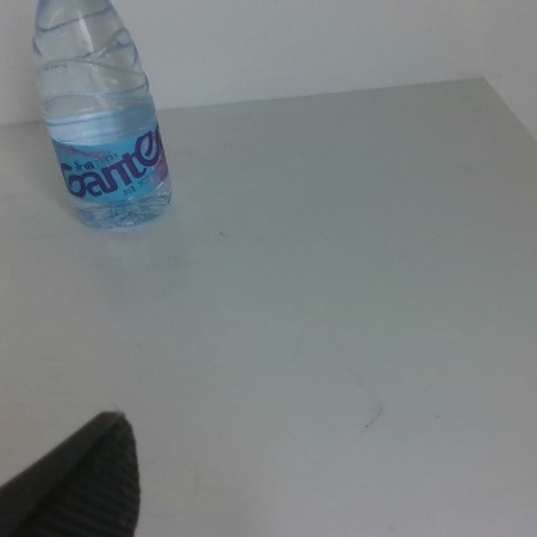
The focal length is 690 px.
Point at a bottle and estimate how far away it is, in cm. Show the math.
Position in the image: (93, 90)
Edges: (46, 121), (151, 99)
Apparent span = sqrt((151 - 46)^2 + (121 - 99)^2) = 107 px
True span ≈ 6.5 cm
Depth = focal length * true span / apparent span = 690 * 6.5 / 107 = 41.9 cm
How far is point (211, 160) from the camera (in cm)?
54.7
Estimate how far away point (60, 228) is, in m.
0.47
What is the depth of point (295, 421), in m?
0.31
